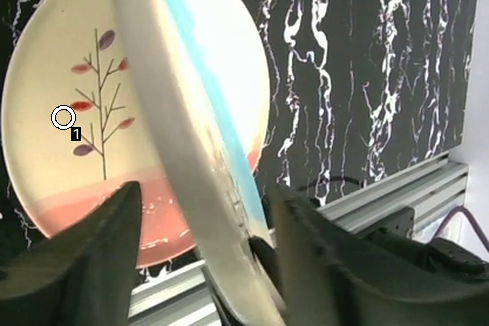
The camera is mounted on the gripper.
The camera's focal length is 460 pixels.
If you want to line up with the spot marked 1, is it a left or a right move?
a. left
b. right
a
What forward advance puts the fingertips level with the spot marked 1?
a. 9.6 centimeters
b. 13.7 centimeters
a
